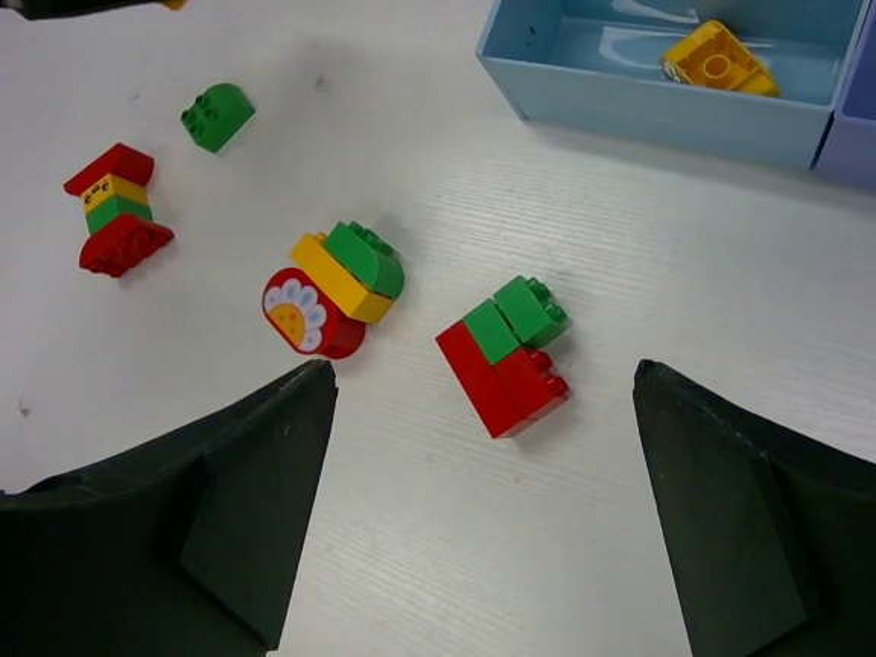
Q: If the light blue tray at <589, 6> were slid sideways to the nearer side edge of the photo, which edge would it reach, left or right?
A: right
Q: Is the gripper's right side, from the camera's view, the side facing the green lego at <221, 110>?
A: no
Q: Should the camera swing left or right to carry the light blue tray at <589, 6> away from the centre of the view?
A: left
